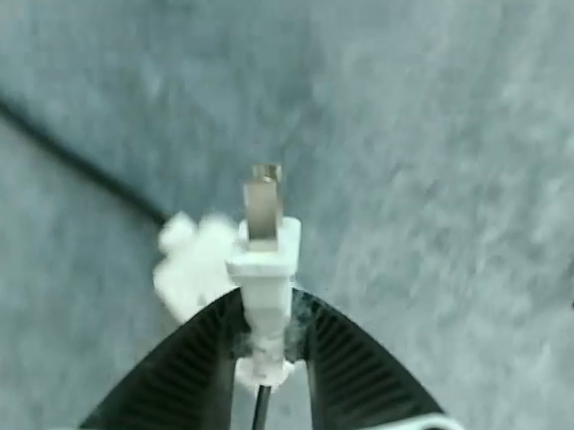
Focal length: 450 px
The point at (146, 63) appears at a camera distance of 0.146 metres.
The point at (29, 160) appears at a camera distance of 0.150 metres.
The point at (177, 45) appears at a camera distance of 0.146 metres.
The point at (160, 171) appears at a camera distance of 0.149 metres.
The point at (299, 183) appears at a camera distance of 0.148 metres.
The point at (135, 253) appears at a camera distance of 0.151 metres.
